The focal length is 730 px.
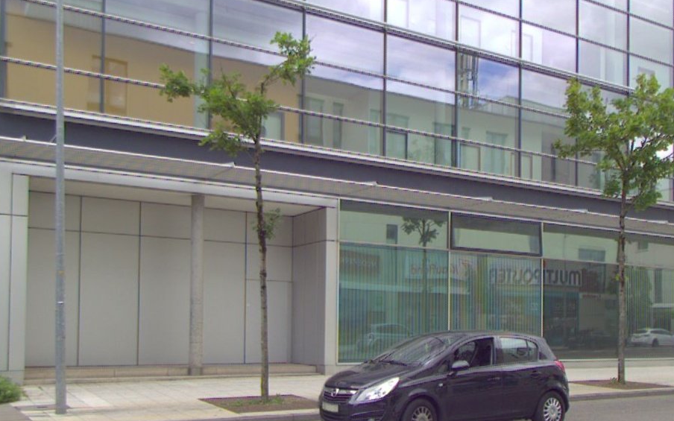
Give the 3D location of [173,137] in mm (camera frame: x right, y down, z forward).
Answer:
(-3687, -1556, 16758)

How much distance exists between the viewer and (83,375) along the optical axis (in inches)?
600

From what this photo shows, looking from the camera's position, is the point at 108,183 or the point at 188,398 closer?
the point at 188,398

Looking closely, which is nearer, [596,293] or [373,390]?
[373,390]

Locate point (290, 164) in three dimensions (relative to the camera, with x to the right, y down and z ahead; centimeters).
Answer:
(-115, -107, 1828)

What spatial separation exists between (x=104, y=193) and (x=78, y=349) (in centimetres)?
359

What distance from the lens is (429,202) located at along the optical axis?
20215mm

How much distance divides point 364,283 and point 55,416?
38381 millimetres

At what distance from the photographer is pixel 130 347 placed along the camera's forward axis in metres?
17.5

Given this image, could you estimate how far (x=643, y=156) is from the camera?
1798 centimetres

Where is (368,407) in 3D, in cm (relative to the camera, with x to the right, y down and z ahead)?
(40, 243, 925)

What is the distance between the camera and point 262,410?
38.3 feet

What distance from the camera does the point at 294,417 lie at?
11.6 meters

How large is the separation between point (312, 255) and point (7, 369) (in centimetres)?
764

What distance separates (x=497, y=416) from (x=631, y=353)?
51.9ft

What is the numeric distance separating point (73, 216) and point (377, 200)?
773 centimetres

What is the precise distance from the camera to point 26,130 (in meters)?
15.1

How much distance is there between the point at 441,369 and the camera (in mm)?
9671

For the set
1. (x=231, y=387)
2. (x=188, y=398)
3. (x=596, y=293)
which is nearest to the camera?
(x=188, y=398)

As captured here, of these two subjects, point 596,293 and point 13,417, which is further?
point 596,293

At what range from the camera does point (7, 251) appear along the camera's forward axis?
14.7 m

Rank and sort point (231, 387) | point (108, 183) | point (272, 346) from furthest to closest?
point (272, 346), point (108, 183), point (231, 387)

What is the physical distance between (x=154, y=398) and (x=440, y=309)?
9.59 metres
